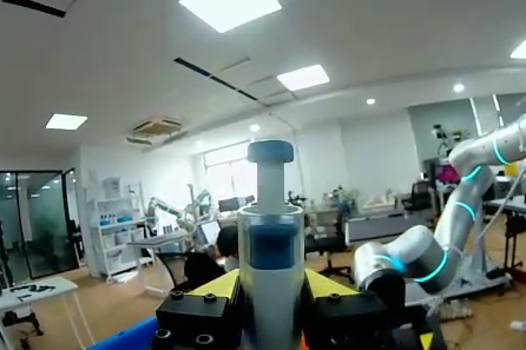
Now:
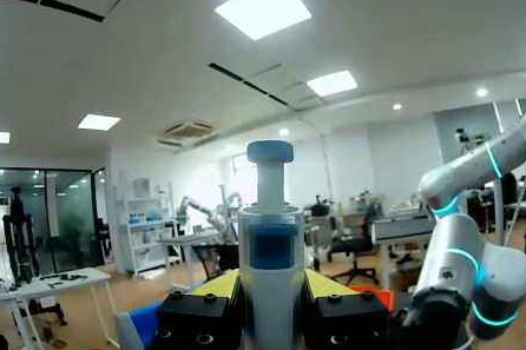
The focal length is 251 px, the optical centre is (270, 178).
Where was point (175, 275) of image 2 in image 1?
[147, 277]
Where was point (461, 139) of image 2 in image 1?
[439, 136]
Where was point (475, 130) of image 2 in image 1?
[453, 126]
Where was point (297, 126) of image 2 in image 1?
[268, 122]
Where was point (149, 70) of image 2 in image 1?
[113, 66]
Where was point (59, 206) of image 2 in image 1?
[31, 209]
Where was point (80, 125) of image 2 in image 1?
[48, 125]
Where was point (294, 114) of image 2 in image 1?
[264, 110]
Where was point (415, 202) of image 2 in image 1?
[390, 197]
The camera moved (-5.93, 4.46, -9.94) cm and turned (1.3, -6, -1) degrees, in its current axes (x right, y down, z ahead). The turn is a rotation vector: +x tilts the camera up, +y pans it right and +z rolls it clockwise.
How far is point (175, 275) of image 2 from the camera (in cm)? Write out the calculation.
Match in image 1: (147, 277)
Lens distortion: too large to triangulate
Estimated depth ≈ 397.7 cm
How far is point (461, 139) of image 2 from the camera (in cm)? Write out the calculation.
Match in image 1: (439, 136)
Lens distortion: too large to triangulate
Estimated depth ≈ 186.1 cm
